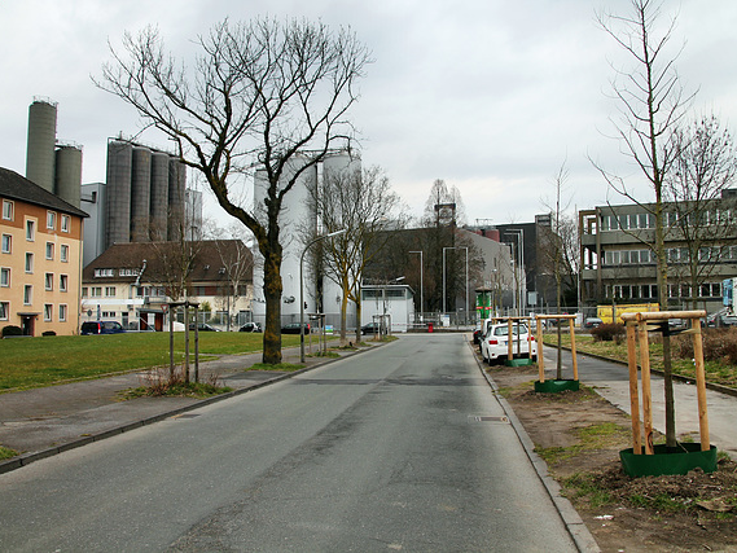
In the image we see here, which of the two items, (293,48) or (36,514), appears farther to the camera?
(293,48)

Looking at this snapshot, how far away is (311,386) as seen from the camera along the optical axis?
1805 cm

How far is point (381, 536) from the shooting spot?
5.01 m

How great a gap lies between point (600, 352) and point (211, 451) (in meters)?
21.5

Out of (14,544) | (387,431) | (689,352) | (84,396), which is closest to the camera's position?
(14,544)

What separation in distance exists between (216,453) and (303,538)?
3.75m

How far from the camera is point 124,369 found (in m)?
20.9

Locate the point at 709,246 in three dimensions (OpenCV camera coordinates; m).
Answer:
(13.80, -1.21, 26.56)

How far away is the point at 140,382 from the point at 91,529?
11.6 meters

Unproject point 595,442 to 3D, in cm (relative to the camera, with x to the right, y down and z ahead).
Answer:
(296, 216, 856)

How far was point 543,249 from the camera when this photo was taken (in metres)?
42.2

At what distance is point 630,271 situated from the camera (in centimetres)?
7334

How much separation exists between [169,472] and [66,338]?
143 ft

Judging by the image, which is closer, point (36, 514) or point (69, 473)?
point (36, 514)

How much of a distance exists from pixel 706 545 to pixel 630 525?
2.22 feet

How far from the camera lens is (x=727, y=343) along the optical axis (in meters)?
17.1

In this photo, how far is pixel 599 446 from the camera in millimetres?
8284

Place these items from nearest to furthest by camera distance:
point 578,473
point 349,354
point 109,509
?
1. point 109,509
2. point 578,473
3. point 349,354

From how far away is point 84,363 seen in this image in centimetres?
2316

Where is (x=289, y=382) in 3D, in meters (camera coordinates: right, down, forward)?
(-2.33, 3.13, 19.34)

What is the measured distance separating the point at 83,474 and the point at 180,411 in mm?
5239

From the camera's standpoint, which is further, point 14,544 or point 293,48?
point 293,48

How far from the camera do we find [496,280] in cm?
6764
